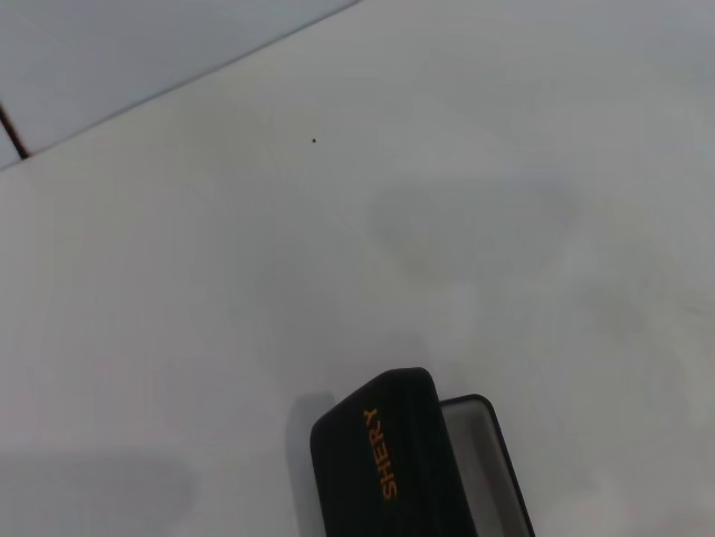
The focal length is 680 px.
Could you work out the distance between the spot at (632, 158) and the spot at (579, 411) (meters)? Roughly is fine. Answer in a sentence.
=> The distance separating the spot at (632, 158) and the spot at (579, 411) is roughly 0.15 meters.
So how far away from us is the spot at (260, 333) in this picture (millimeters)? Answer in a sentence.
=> The z-distance from the camera to the spot at (260, 333) is 312 millimeters.
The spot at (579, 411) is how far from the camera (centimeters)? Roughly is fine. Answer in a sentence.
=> The estimated depth of the spot at (579, 411) from the camera is 31 centimeters.
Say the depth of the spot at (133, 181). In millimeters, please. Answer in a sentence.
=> From where the picture was taken, the spot at (133, 181) is about 343 millimeters away.
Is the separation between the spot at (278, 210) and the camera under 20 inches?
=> yes
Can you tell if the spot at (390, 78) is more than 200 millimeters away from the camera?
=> yes
